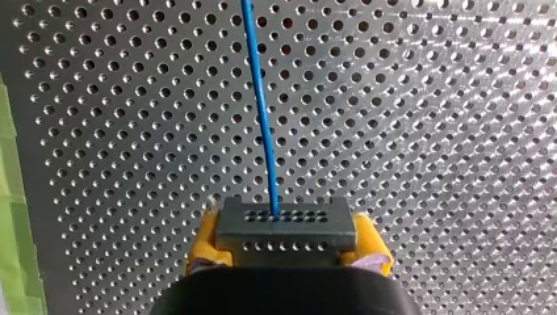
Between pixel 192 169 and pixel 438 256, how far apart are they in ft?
0.876

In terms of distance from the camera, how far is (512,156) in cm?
36.6

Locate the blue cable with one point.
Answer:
[260,112]

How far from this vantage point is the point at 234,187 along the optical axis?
1.232ft

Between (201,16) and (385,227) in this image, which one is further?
(385,227)

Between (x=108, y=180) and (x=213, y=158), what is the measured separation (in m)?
0.101

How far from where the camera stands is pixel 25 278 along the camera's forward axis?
419 mm

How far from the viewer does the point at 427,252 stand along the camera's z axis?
412mm

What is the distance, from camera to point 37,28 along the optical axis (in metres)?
0.312

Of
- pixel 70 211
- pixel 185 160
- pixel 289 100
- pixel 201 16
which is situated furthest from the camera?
pixel 70 211

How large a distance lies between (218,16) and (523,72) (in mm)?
256

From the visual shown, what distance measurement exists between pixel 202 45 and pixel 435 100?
20.1cm

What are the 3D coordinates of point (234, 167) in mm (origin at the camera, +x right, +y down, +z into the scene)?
(-42, -1, 366)

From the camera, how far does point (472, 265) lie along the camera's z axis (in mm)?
421

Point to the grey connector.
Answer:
(285, 227)

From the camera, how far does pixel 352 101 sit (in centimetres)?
34.5

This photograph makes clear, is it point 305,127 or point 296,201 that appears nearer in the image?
point 305,127

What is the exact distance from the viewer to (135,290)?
1.405 ft

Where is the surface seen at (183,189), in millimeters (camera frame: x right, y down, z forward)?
(-92, 20, 376)
